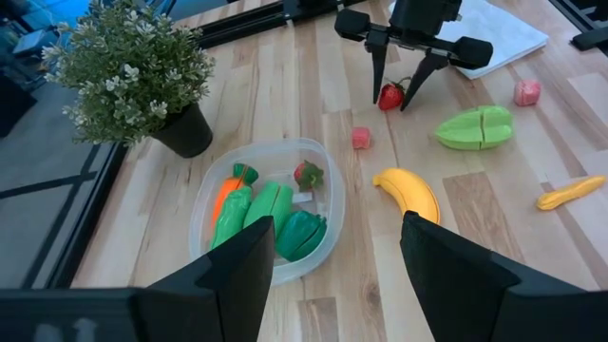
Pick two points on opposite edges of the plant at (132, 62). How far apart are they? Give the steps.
True size ≈ 15.6 cm
Endpoints: (78, 90), (195, 31)
Size in the image = √((195 − 78)² + (90 − 31)²) = 131 px
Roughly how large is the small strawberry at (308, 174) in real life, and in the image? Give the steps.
True size ≈ 3.4 cm
Endpoints: (295, 181), (321, 169)
Size in the image = √((321 − 295)² + (181 − 169)²) = 29 px
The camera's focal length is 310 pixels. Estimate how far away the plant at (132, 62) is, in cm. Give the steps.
Distance = focal length × true size ÷ size in the image = 310 × 15.6 ÷ 131 = 36.9 cm
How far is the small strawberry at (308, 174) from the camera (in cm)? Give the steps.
Distance = focal length × true size ÷ size in the image = 310 × 3.4 ÷ 29 = 36.3 cm
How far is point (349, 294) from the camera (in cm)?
30.3
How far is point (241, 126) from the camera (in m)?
0.50
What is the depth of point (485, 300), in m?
0.06
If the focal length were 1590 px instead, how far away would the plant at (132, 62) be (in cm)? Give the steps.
Distance = focal length × true size ÷ size in the image = 1590 × 15.6 ÷ 131 = 189.3 cm
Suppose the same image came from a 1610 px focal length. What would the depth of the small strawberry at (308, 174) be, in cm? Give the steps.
Distance = focal length × true size ÷ size in the image = 1610 × 3.4 ÷ 29 = 188.8 cm
